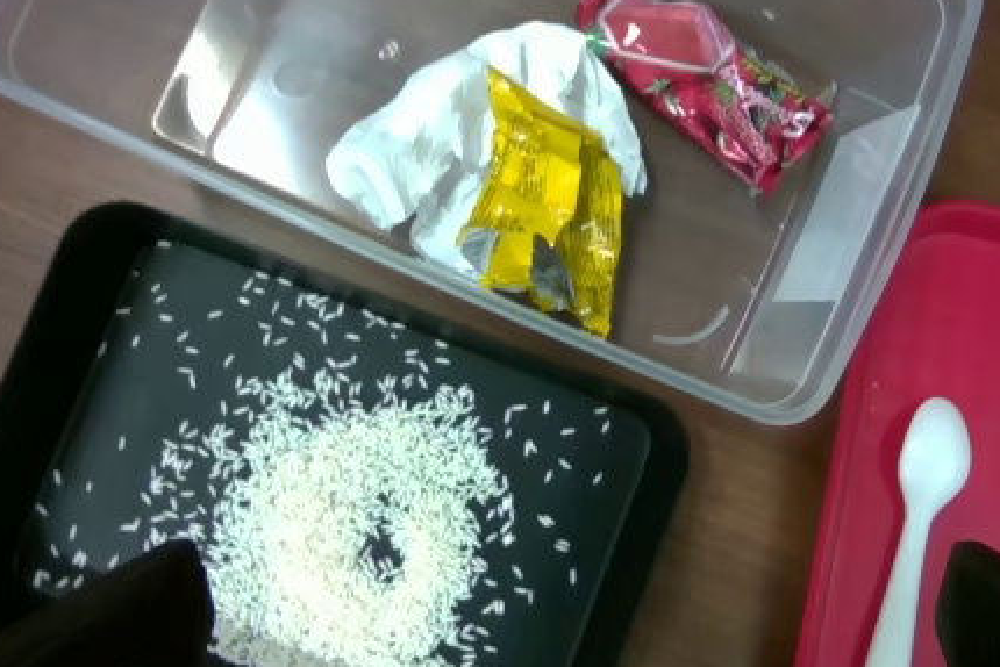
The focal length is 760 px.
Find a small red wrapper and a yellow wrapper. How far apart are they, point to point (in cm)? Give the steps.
Small red wrapper: pixel (722, 94), depth ≈ 33.4 cm
Yellow wrapper: pixel (540, 238), depth ≈ 31.5 cm
Gap in the image plane ≈ 10.3 cm
Depth gap = 33.4 - 31.5 = 1.9 cm
Distance = sqrt(gap in the image plane^2 + depth gap^2) = sqrt(10.3^2 + 1.9^2) = 10.5 cm
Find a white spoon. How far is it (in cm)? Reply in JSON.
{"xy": [938, 442], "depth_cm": 34.8}
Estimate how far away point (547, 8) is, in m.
0.359
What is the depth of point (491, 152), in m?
0.318
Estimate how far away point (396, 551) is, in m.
0.335
